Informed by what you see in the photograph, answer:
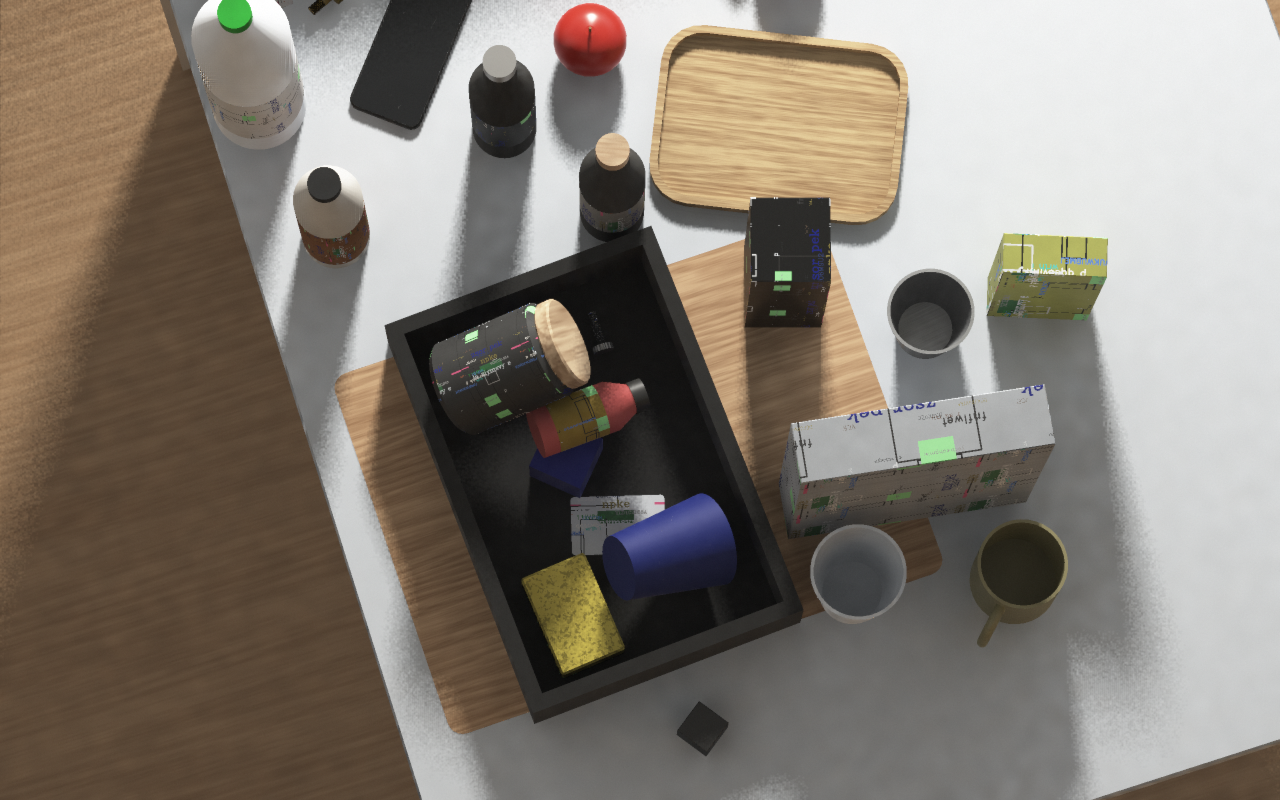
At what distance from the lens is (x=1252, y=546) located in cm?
435.2

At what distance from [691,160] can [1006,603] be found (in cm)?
52.1

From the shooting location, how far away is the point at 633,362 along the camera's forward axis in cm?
437.7

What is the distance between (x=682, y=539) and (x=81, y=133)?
118.8 cm

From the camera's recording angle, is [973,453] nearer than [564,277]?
Yes

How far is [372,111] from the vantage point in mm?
4417

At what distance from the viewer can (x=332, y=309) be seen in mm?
4388

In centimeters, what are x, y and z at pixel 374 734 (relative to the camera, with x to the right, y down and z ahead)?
(-28.2, 35.5, 503.4)

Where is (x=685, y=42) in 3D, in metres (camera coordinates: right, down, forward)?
(0.043, -0.334, 4.438)

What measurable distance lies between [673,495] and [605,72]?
0.400 metres

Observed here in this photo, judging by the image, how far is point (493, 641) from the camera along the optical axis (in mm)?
4328

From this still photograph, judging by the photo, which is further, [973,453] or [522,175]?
[522,175]

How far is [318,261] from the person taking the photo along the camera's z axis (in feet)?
14.390

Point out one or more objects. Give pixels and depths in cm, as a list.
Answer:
- sponge (573, 615): 430.2 cm
- bottle (331, 216): 423.9 cm

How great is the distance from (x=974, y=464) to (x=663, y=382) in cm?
38.2

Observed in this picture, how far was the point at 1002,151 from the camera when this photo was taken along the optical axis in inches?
174.13

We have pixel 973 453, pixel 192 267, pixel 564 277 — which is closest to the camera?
pixel 973 453

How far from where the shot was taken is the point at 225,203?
202.60 inches
